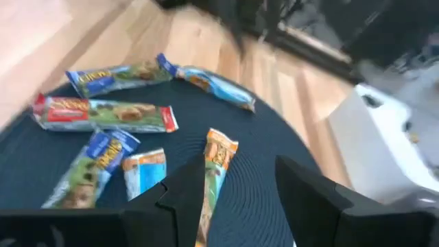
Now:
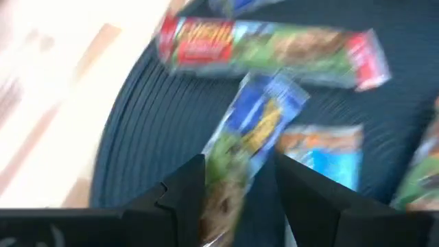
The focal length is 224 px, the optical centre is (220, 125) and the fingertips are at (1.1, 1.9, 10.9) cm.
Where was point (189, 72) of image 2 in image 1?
[58, 126]
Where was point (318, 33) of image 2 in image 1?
[142, 106]
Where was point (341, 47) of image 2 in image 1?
[156, 112]
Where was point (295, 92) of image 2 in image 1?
[131, 137]
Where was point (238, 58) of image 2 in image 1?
[92, 118]
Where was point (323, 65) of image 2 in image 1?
[146, 121]
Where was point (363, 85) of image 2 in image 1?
[169, 131]
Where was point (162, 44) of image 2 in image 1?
[35, 111]
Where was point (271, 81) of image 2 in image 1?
[115, 131]
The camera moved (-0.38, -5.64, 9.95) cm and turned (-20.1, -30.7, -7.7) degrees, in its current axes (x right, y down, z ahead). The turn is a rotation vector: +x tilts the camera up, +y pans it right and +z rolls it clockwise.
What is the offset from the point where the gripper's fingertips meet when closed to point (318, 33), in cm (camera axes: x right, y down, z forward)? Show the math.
In image 1: (142, 106)
Lens distortion: small
Corrected for the turn = (142, 106) rotated by (20.1, 30.7, 7.7) degrees = (274, 18)
Disparity in x = 274 - 318 = -44 px
Pixels from centre = 274 - 220 = 54 px
Depth = (focal length * move right - pixels from centre * move ahead) / disparity = (224 * (-0.38) - 54 * 9.95) / (-44) = (-85.12 - 537.3) / (-44) = -622.42 / (-44) = 14.1 cm
Right of the camera = (x - centre x) * depth / focal length = (318 - 220) * 14.1 / 224 = 6.2 cm
Down from the camera = (y - centre y) * depth / focal length = (33 - 125) * 14.1 / 224 = -5.8 cm
From the fingertips = (right, down, depth) - fingertips = (6.2, -5.8, 14.1) - (1.1, 1.9, 10.9) = (5.1, -7.7, 3.2) cm
Between the fingers? no
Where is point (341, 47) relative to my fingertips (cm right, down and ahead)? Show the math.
In image 1: (156, 112)
Lens distortion: small
Corrected for the turn = (156, 112) rotated by (20.1, 30.7, 7.7) degrees = (288, 26)
Disparity in x = 288 - 341 = -53 px
Pixels from centre = 288 - 220 = 68 px
Depth = (focal length * move right - pixels from centre * move ahead) / disparity = (224 * (-0.38) - 68 * 9.95) / (-53) = (-85.12 - 676.6) / (-53) = -761.72 / (-53) = 14.4 cm
Right of the camera = (x - centre x) * depth / focal length = (341 - 220) * 14.4 / 224 = 7.8 cm
Down from the camera = (y - centre y) * depth / focal length = (47 - 125) * 14.4 / 224 = -5.0 cm
From the fingertips = (right, down, depth) - fingertips = (7.8, -5.0, 14.4) - (1.1, 1.9, 10.9) = (6.7, -6.9, 3.5) cm
Between the fingers? no
